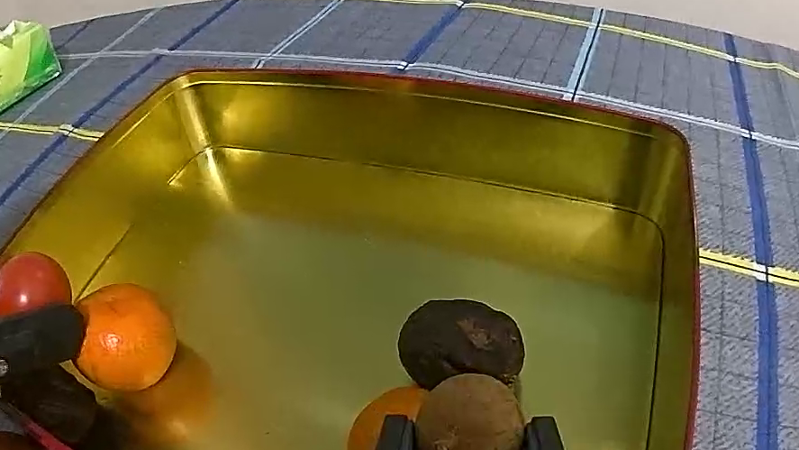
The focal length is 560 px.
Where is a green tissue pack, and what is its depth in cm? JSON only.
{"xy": [22, 60], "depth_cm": 33.0}
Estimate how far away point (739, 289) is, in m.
0.21
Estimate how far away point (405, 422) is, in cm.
11.2
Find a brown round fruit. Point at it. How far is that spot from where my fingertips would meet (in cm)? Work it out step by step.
Where the fingertips would meet: at (469, 443), depth ~ 12.9 cm
Brown round fruit: at (472, 422), depth ~ 11.1 cm
Ahead = object depth - fingertip depth = 11.1 - 12.9 = -1.8 cm
Right of the fingertips ~ 0.0 cm
Down from the fingertips ~ -1.0 cm
Distance = sqrt(ahead**2 + right**2 + down**2) = sqrt((-1.8)**2 + 0.0**2 + (-1.0)**2) = 2.1 cm
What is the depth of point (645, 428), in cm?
16.8
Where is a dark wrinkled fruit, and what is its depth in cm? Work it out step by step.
Position in the image: (448, 336)
Edges: (398, 345), (522, 339)
Size in the image = sqrt((522 - 398)**2 + (345 - 339)**2) = 124 px
Real size ~ 3.7 cm
Distance from the camera = focal length * real size / size in the image = 560 * 3.7 / 124 = 16.7 cm
